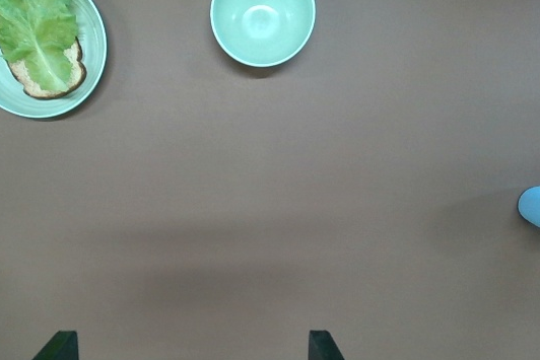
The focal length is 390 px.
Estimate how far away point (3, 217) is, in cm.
59.7
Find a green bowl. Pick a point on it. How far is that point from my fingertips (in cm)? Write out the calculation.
Where the fingertips would meet: pixel (194, 339), depth ≈ 16.4 cm
Green bowl: pixel (262, 13), depth ≈ 54.5 cm
Forward = object depth − fingertip depth = 54.5 − 16.4 = 38.1 cm
Right of the fingertips ≈ 7.0 cm
Down from the fingertips ≈ -30.9 cm
Total distance = √(forward² + right² + down²) = √(38.1² + 7.0² + (-30.9)²) = 49.6 cm
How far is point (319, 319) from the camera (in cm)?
61.7
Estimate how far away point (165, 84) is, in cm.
57.0
